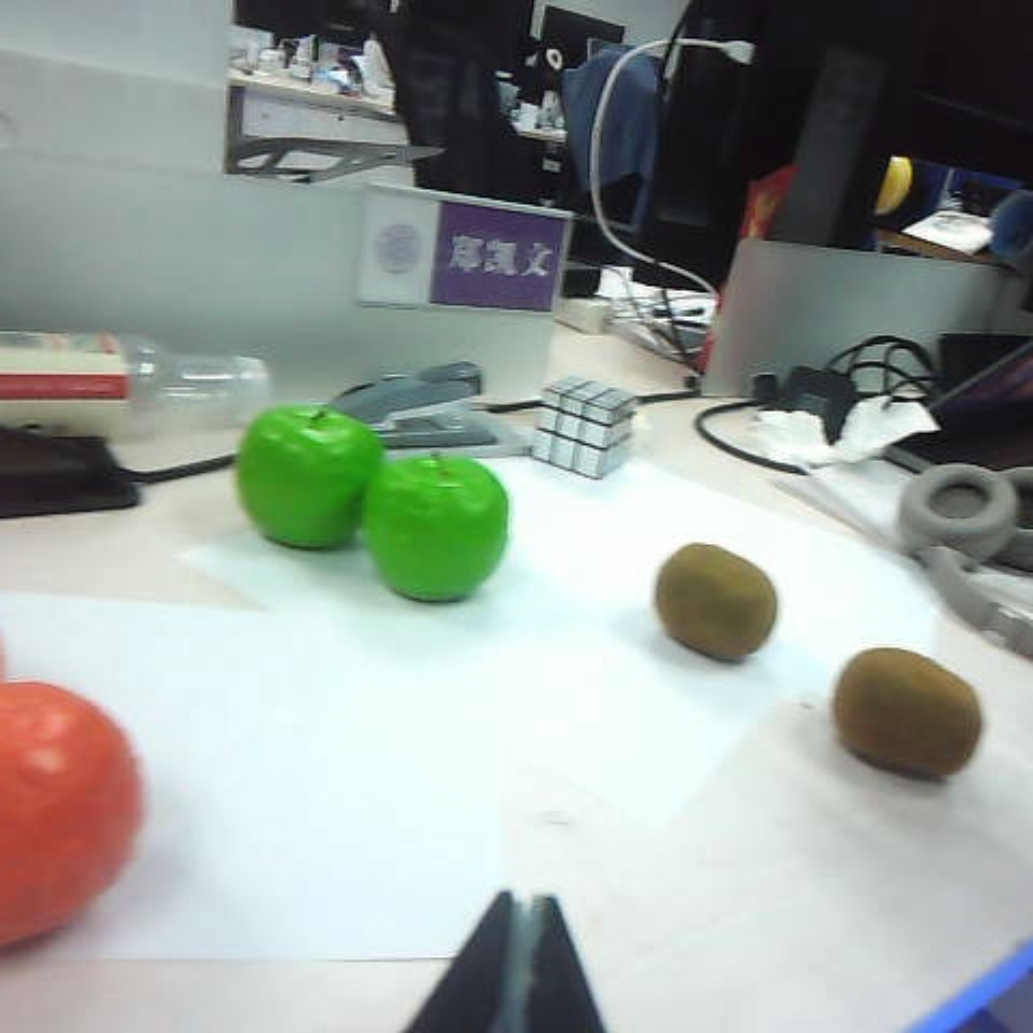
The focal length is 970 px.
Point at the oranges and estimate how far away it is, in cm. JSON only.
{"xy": [11, 810], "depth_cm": 26.5}
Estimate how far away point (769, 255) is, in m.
0.993
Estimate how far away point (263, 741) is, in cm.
40.2
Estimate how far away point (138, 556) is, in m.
0.513
